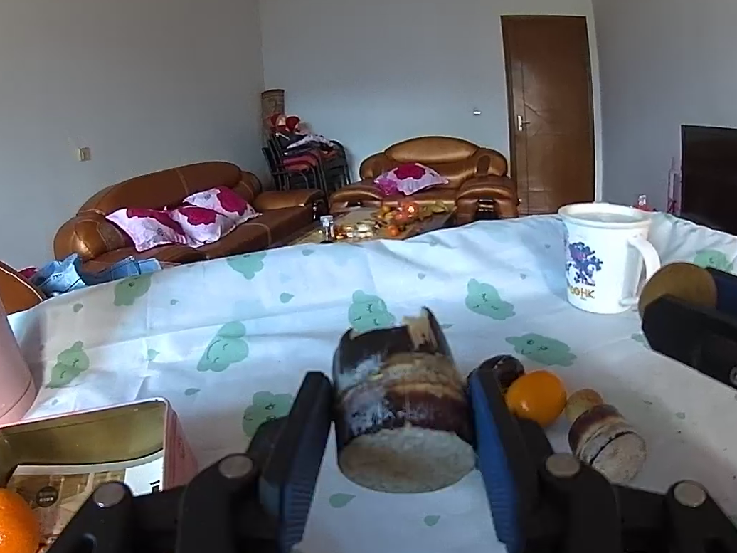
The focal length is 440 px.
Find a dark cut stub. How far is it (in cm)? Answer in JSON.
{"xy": [402, 411], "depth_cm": 10.0}
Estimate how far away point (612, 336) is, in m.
0.354
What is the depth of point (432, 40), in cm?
392.7
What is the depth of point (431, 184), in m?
3.516
